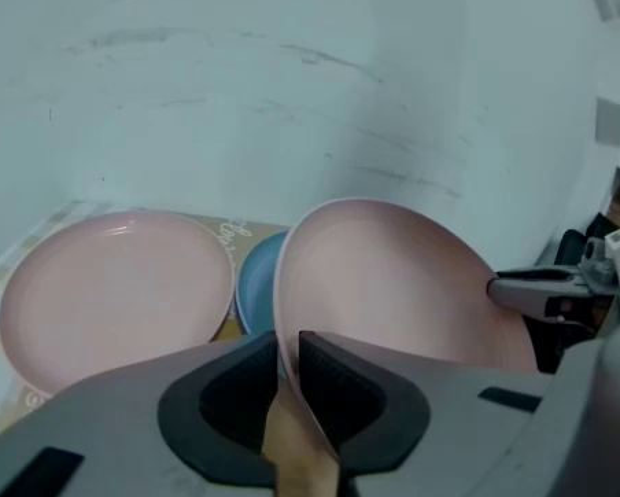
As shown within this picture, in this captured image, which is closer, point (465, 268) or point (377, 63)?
point (465, 268)

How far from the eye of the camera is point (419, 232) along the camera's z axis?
0.723 feet

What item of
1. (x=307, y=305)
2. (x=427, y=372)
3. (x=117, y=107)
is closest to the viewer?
(x=427, y=372)

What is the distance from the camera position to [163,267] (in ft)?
0.710

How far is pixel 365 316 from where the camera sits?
0.164m

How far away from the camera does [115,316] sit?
14.7cm

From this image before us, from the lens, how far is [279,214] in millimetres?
365

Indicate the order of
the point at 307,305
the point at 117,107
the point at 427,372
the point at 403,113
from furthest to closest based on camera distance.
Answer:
the point at 403,113
the point at 117,107
the point at 307,305
the point at 427,372

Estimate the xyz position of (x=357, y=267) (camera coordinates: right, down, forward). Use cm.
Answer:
(4.2, 1.6, 18.2)

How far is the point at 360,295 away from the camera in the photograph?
0.557 ft

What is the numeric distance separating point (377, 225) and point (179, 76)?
33.5cm

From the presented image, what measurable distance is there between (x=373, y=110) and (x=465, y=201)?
339 mm

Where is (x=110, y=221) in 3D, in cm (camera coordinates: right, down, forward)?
(-27.0, -3.3, 20.5)

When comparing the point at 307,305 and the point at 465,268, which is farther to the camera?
the point at 465,268

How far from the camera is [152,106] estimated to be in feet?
0.699

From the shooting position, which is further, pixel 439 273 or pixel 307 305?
pixel 439 273

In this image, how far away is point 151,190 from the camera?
0.930 ft

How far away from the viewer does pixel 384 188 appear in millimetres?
382

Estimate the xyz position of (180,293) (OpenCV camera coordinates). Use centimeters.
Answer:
(-14.0, 5.1, 19.8)

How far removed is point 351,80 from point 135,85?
0.331 meters

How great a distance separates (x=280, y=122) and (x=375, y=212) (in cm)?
20.2

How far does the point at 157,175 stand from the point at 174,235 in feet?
0.407

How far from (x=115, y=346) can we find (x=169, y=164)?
0.892ft
